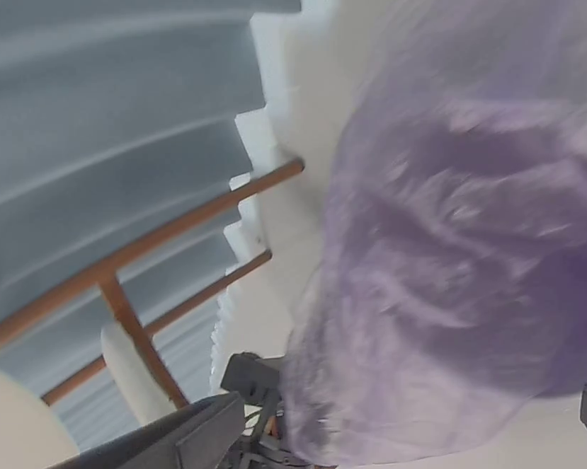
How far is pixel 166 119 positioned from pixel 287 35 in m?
0.235

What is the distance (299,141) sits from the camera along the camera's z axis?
2.203 feet

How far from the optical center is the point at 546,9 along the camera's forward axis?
26.4cm

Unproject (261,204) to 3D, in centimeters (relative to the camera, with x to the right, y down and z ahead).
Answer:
(-7.7, -6.9, 89.8)

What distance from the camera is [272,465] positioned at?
288 millimetres

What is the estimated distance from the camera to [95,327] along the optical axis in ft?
2.702

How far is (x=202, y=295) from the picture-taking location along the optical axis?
863mm

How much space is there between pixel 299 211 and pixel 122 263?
0.375 m

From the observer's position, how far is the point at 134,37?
1.515 feet

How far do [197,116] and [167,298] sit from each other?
519 millimetres

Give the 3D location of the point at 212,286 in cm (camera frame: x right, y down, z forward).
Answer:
(-18.9, 11.8, 88.1)

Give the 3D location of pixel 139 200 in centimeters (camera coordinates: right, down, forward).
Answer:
(-26.4, -5.4, 63.5)

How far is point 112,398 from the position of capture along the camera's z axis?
1.362m

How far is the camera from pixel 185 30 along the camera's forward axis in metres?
0.504

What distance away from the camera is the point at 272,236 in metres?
0.926

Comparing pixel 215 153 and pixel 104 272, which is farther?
pixel 215 153

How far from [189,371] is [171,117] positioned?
1.579 metres

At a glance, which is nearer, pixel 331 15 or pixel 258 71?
pixel 331 15

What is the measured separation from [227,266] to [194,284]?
4.29 inches

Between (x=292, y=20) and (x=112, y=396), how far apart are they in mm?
1410
